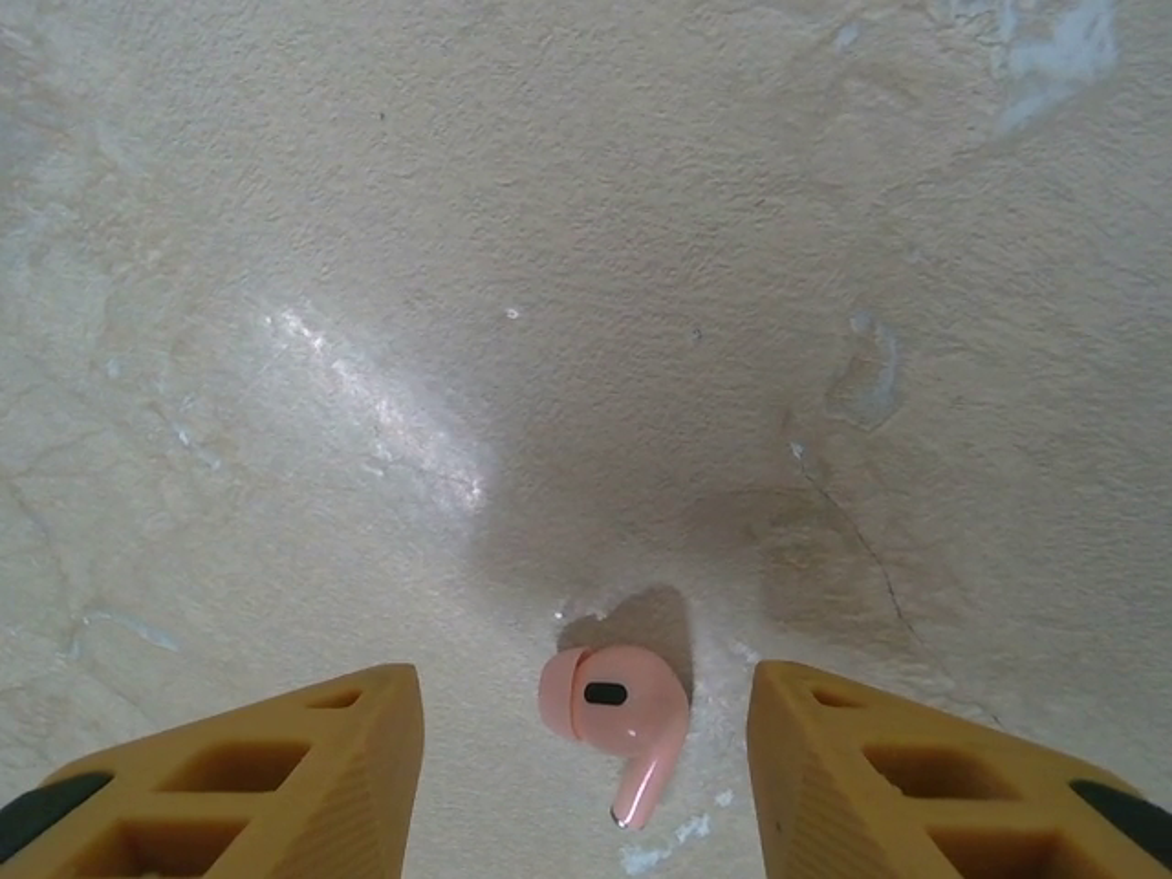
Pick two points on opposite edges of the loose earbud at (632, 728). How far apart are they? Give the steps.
True size: about 2.6 cm
Endpoints: (574, 648), (669, 779)
Apparent size = sqrt((669 - 574)^2 + (779 - 648)^2) = 162 px
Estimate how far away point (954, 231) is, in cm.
8.6
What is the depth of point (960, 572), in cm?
9.7
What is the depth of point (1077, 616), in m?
0.10
